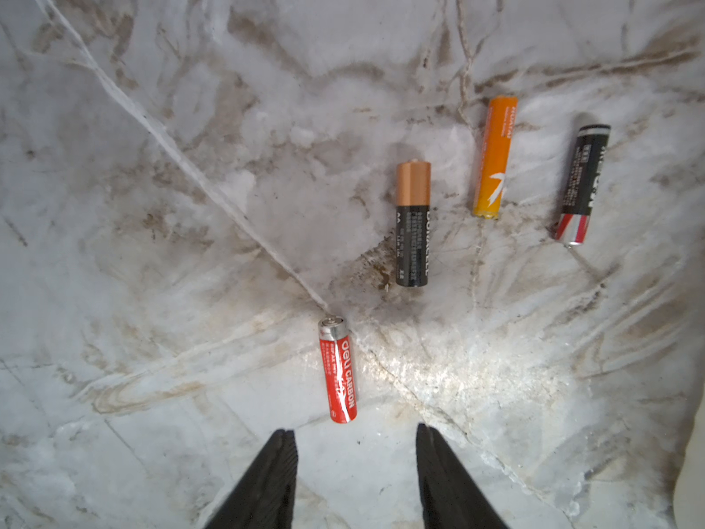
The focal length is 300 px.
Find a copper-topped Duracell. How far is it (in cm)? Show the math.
Pixel: (413, 171)
Edge pixels: (396, 222), (429, 223)
Size in the image = √((429 − 396)² + (223 − 222)²) = 33 px
True size ≈ 1.4 cm
Distance = focal length × true size ÷ size in the image = 300 × 1.4 ÷ 33 = 12.7 cm
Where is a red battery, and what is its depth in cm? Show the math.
Pixel: (334, 338)
Edge pixels: (332, 316), (344, 423)
Size in the image = √((344 − 332)² + (423 − 316)²) = 108 px
True size ≈ 5.1 cm
Distance = focal length × true size ÷ size in the image = 300 × 5.1 ÷ 108 = 14.2 cm
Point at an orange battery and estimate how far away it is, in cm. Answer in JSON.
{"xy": [502, 105], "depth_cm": 11.4}
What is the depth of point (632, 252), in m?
0.127
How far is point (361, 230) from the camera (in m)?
0.138
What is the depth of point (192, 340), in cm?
16.0
